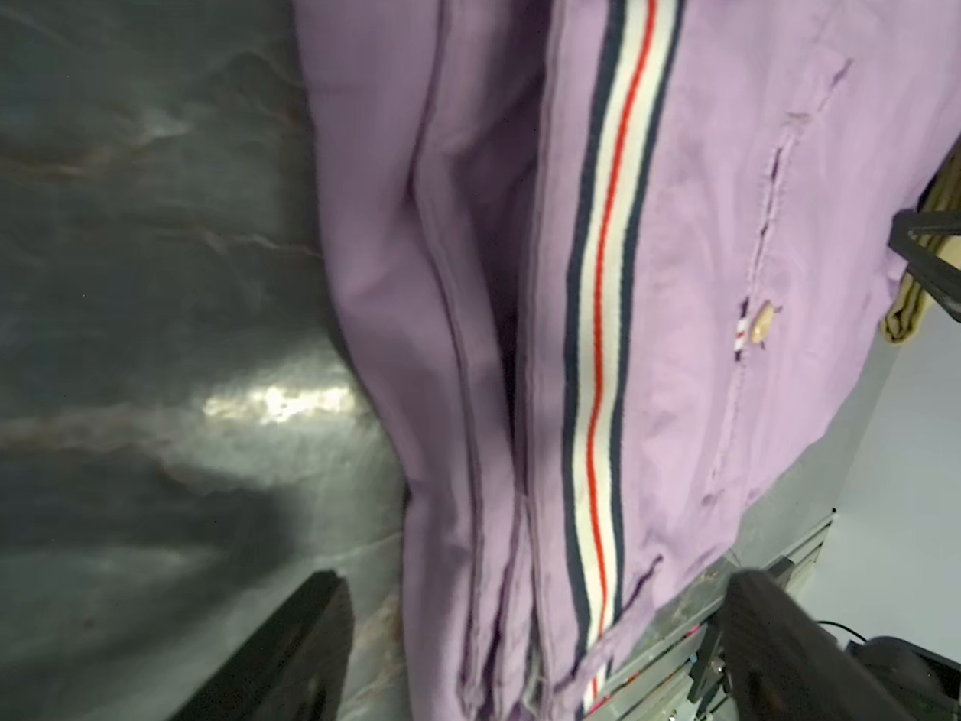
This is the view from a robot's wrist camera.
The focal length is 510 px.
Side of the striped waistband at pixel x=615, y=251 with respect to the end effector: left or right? right
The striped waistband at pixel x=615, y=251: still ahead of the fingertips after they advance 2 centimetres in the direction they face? Yep
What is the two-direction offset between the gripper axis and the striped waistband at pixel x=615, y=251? 1.7 centimetres to the right, 5.2 centimetres up
